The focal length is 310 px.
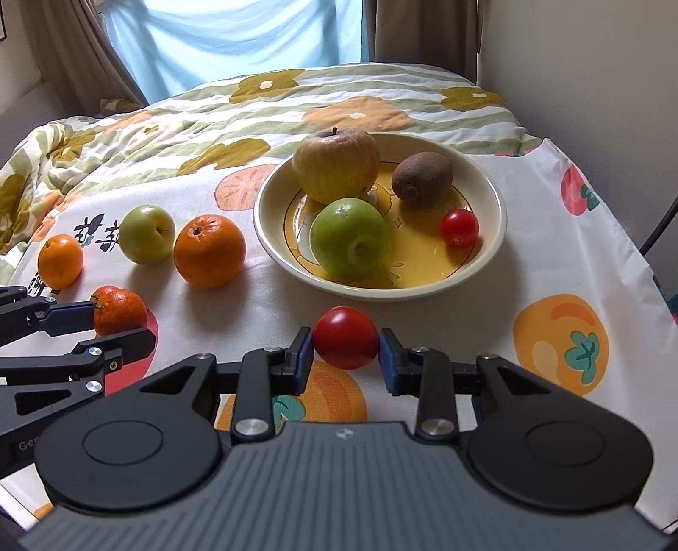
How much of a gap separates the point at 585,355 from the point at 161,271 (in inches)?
13.68

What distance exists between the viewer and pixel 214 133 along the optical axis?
0.826m

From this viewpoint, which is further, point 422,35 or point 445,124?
point 422,35

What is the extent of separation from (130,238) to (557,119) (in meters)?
1.080

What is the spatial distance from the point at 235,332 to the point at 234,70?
60.59 inches

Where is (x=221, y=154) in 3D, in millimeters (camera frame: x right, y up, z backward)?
(-298, 259, -707)

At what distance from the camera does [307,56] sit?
1298 millimetres

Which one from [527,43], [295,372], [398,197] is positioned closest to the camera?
[295,372]

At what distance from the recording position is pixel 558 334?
184mm

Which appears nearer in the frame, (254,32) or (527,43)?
(527,43)

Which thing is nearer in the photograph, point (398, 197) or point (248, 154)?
point (398, 197)

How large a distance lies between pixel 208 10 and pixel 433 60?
1.091 metres

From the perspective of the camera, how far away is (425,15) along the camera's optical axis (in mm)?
1026

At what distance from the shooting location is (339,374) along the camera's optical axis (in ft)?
0.600

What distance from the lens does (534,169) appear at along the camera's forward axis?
303 millimetres

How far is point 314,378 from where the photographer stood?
0.183m

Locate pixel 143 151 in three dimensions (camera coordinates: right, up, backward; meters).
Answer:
(-0.629, 0.341, -0.809)

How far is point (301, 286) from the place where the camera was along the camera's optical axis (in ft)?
0.747

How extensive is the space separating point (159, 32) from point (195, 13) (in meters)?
0.212

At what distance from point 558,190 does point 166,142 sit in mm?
1003

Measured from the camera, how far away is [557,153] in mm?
287

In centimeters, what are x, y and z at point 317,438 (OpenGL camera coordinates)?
(-0.5, -3.5, -5.4)

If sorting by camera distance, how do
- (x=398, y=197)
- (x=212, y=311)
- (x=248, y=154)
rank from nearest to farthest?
(x=212, y=311) → (x=398, y=197) → (x=248, y=154)
